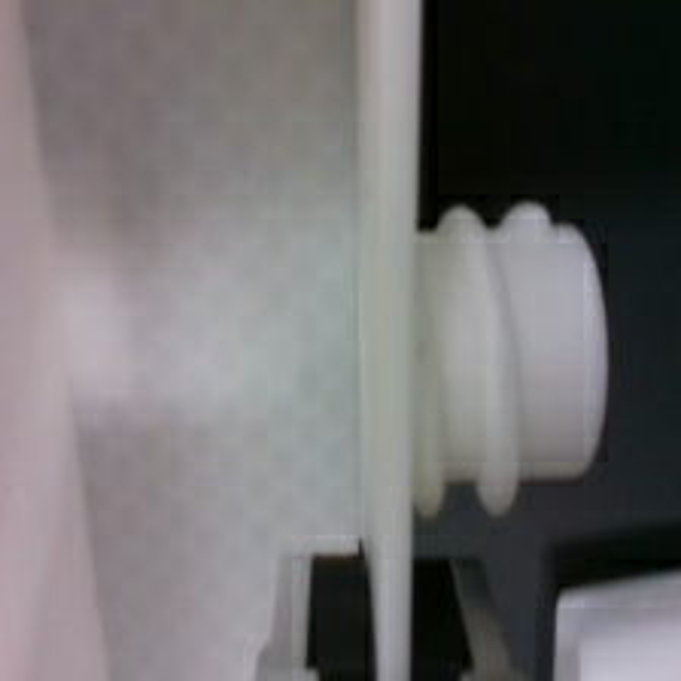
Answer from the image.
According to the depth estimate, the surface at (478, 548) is 11.1 centimetres from the camera.
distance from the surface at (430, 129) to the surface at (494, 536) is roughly 5.5 centimetres
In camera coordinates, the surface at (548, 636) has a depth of 11.7 centimetres.
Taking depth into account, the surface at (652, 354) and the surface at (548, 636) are 4.4 centimetres apart.
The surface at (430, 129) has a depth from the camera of 9.3 centimetres.
